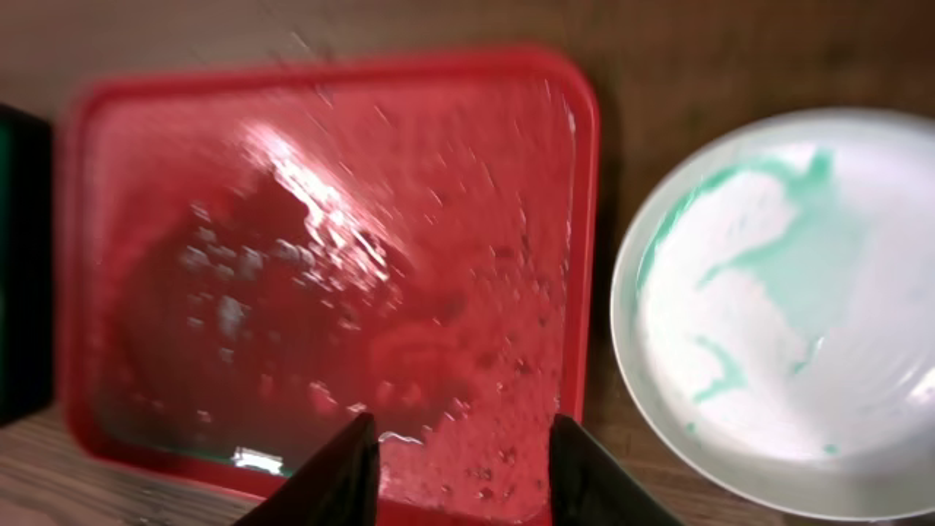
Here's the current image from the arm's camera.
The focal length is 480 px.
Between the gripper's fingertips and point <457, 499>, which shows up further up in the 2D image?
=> the gripper's fingertips
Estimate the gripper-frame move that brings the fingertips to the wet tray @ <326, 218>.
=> left: 9 cm, down: 4 cm, forward: 23 cm
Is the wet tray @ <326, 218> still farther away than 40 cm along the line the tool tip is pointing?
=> no
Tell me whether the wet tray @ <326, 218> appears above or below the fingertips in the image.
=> above
